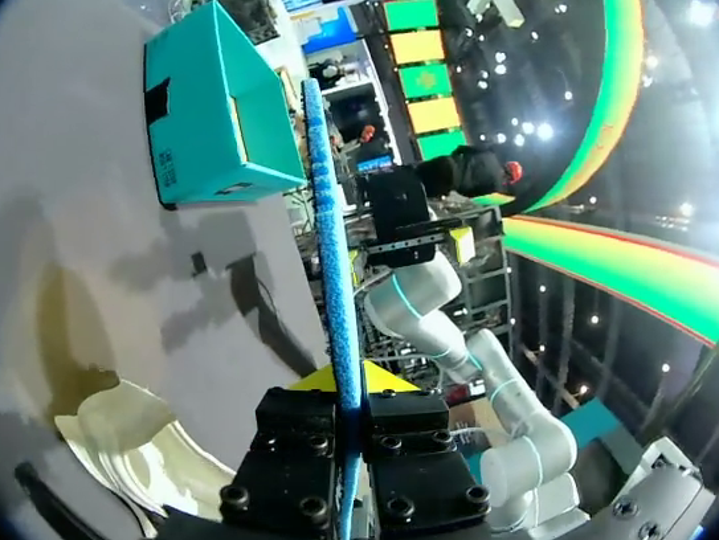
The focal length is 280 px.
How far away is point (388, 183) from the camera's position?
12.32 inches

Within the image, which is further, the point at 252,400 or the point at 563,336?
the point at 563,336

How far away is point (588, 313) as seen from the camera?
13.013 feet

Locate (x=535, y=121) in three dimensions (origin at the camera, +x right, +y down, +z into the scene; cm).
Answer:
(336.9, -283.3, 402.7)

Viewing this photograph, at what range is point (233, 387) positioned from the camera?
38.5 cm

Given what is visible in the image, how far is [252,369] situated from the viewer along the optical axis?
1.502 ft

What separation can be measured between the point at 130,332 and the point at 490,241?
8.205 feet

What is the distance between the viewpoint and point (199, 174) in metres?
0.30

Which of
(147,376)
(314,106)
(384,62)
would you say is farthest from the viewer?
(384,62)

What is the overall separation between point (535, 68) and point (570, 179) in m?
2.21

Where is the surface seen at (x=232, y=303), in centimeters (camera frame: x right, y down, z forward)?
(-22.4, 6.1, 45.8)

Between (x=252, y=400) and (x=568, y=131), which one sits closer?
(x=252, y=400)

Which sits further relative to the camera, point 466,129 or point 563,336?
point 466,129

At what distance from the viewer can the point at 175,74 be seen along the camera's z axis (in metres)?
0.26

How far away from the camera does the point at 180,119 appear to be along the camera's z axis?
0.902 feet

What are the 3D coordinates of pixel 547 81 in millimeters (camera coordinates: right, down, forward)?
(3356, -3352, 3296)

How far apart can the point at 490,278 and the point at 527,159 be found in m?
3.96

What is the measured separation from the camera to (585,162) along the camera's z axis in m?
3.29

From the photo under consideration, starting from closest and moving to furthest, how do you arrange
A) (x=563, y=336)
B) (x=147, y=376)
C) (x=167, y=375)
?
(x=147, y=376) < (x=167, y=375) < (x=563, y=336)

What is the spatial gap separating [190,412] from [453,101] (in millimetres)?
7321

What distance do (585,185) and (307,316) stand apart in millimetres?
5266

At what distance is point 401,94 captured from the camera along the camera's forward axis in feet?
18.22

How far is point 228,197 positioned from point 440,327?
48.7 cm
